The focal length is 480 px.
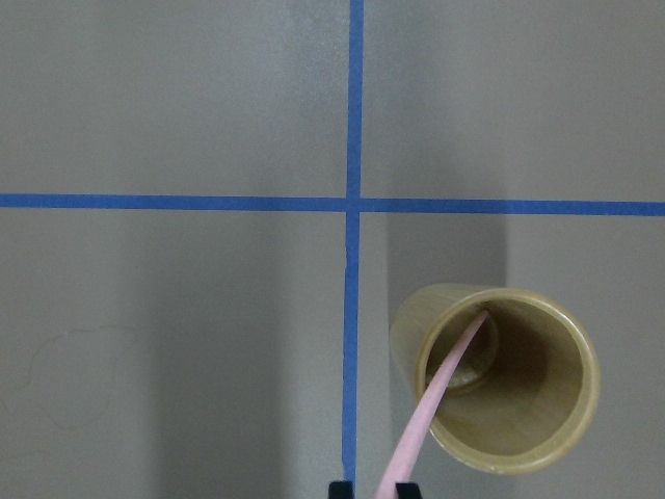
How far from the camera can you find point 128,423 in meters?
0.341

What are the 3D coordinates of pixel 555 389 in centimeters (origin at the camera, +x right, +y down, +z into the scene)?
(11.0, 7.0, 23.8)

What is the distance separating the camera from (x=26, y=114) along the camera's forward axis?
1.152 ft

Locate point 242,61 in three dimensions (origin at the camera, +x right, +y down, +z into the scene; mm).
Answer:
(-67, -136, 352)

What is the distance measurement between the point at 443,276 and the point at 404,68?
0.505ft

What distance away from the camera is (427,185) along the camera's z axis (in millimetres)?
347

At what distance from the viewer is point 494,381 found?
31.2 cm

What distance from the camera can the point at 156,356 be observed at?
0.343m

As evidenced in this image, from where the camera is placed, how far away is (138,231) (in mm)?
347

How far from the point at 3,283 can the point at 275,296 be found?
19.7 centimetres

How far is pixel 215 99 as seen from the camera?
351 millimetres

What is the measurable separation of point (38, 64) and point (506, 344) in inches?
15.31

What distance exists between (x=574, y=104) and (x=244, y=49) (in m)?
0.243

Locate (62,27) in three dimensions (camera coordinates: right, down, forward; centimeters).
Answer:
(-20.0, -16.3, 35.3)

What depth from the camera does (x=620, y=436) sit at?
33.8 centimetres

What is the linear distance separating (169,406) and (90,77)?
0.246 meters

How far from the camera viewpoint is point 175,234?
13.65 inches

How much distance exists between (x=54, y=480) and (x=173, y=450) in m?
0.087
